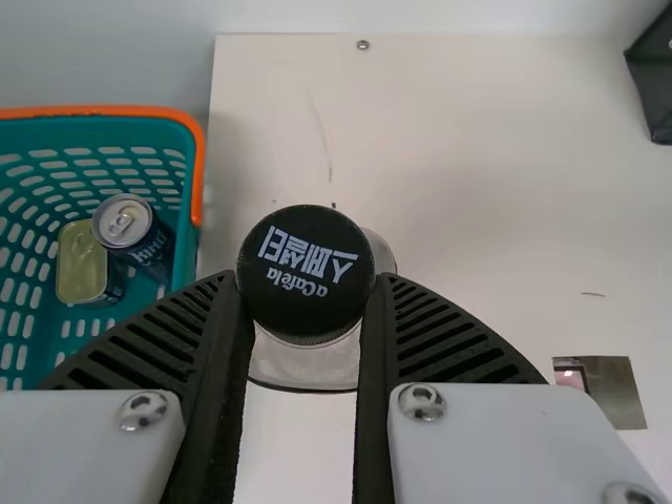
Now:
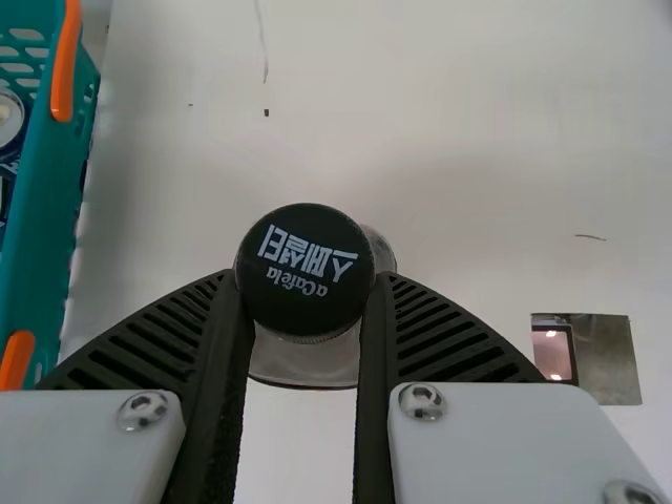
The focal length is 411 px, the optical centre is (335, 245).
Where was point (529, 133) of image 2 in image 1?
[538, 214]
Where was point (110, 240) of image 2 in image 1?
hidden
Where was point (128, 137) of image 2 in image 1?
[227, 227]
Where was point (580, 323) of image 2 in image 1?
[590, 363]
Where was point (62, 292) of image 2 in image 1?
hidden
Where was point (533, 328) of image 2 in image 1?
[555, 368]
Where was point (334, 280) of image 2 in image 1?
moved
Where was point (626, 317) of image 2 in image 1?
[627, 357]
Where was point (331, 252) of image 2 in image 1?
moved
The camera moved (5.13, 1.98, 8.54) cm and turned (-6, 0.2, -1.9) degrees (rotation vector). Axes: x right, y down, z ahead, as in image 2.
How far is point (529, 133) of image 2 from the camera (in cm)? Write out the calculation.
In image 1: (538, 214)
Lens distortion: small
Corrected for the turn = (538, 214) rotated by (6, -0.2, 1.9) degrees = (540, 177)
Parallax in y = 177 - 133 = 44 px
Pixels from centre = 177 - 245 = -68 px
Depth = (focal length · move down - pixels from centre · move ahead) / parallax = (411 · 1.98 - (-68) · 8.54) / 44 = (813.78 - (-580.72)) / 44 = 1394.5 / 44 = 31.7 cm
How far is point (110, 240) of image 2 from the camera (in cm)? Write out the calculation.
In image 1: hidden, so can't triangulate
Depth ≈ 28.4 cm
